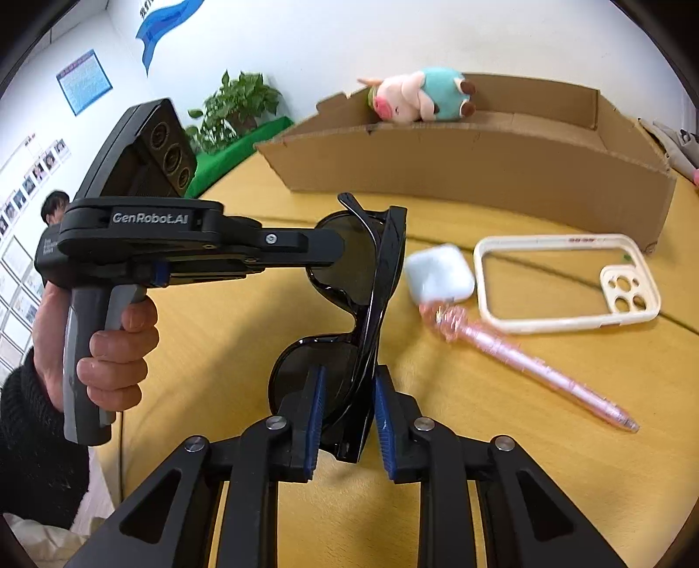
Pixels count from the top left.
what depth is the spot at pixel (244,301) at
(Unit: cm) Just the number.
24.1

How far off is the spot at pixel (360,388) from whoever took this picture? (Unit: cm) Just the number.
10.9

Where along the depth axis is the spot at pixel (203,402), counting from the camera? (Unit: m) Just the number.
0.184

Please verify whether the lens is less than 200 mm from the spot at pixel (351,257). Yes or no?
yes

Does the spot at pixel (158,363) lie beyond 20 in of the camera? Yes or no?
no

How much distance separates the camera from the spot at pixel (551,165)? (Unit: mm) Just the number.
132

